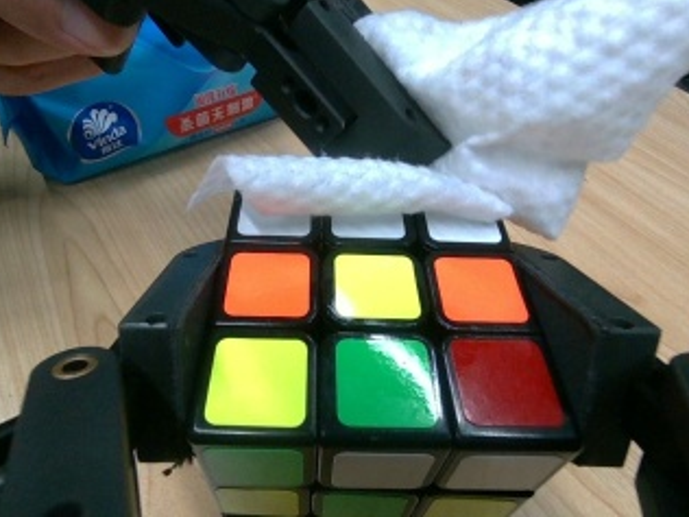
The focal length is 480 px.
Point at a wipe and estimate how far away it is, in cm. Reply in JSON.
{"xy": [539, 83], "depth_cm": 8.8}
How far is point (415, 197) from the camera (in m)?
0.090
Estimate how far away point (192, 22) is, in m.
0.088
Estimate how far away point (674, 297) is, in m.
0.235
